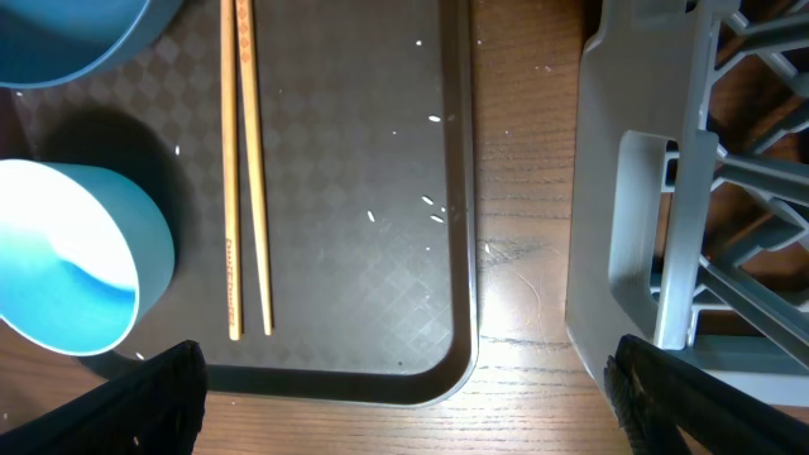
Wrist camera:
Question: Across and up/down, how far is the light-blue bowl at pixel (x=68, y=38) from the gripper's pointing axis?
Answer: It's 19.0 cm left and 7.2 cm up.

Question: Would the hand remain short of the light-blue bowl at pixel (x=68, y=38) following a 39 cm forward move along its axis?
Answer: no

